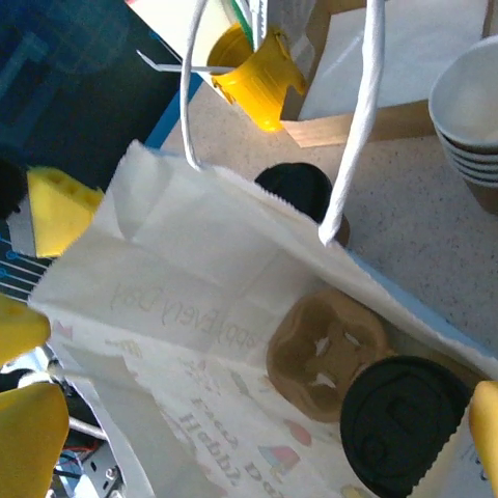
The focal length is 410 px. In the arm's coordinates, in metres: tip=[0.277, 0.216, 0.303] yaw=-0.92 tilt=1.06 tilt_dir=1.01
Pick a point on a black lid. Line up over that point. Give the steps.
Black lid: at (399, 425)
Spot straight below the gripper: (437, 444)
Error right in the picture ≈ -0.020 m
Error up in the picture ≈ 0.012 m
Picture right, in the arm's axes = (cos(yaw), sin(yaw)) = (cos(-0.92), sin(-0.92)) = (0.606, -0.796)
Picture up, in the arm's axes = (-sin(yaw), cos(yaw)) = (0.796, 0.606)
Move = error right × picture right + error up × picture up = -0.020 × (0.606, -0.796) + 0.012 × (0.796, 0.606) = (-0.003, 0.023) m
Target = tip + move = (0.277, 0.216) + (-0.003, 0.023) = (0.274, 0.239) m
Length of the move = √((-0.003)² + 0.023²) = 0.023 m
Lined up before moving (within 0.02 m)? 0.023 ≥ 0.02, so no
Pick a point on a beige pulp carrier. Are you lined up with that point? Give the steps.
Beige pulp carrier: at (327, 354)
Spot straight below the gripper: (437, 444)
Error right in the picture ≈ -0.100 m
Error up in the picture ≈ 0.086 m
Picture right, in the arm's axes = (cos(yaw), sin(yaw)) = (cos(-0.92), sin(-0.92)) = (0.606, -0.796)
Picture up, in the arm's axes = (-sin(yaw), cos(yaw)) = (0.796, 0.606)
Move = error right × picture right + error up × picture up = -0.100 × (0.606, -0.796) + 0.086 × (0.796, 0.606) = (0.008, 0.132) m
Target = tip + move = (0.277, 0.216) + (0.008, 0.132) = (0.285, 0.348) m
Length of the move = √(0.008² + 0.132²) = 0.132 m
Lined up (within 0.02 m)? 0.132 ≥ 0.02, so no
